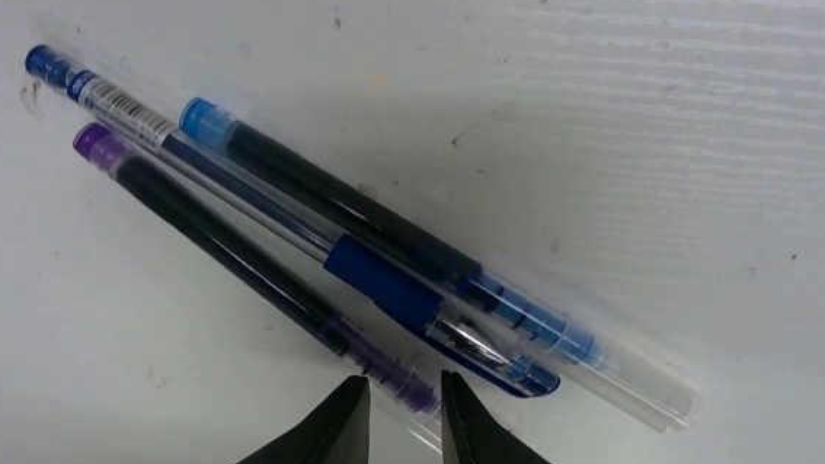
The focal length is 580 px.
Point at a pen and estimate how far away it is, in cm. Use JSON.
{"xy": [413, 306], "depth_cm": 13.9}
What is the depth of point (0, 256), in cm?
17.1
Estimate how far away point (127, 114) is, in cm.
14.1
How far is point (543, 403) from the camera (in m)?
0.16
